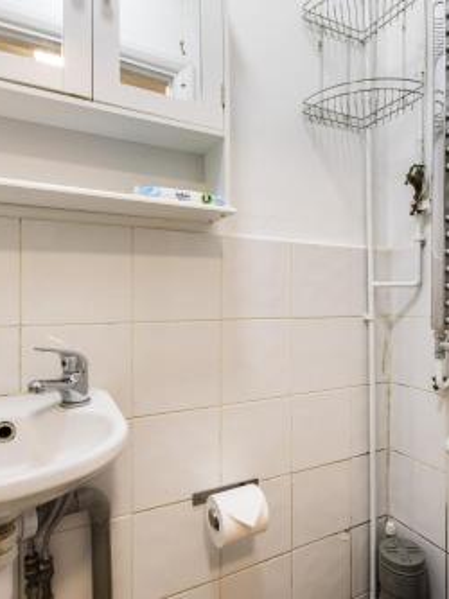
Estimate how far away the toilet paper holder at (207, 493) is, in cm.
105.5
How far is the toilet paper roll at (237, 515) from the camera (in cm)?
98.9
